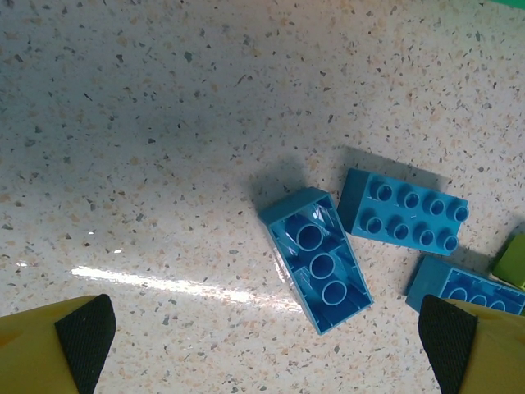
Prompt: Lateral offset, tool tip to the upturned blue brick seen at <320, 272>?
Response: 1.0 in right

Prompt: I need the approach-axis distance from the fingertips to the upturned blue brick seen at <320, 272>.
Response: approximately 2.0 in

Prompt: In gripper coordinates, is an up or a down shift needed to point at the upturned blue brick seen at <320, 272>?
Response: down

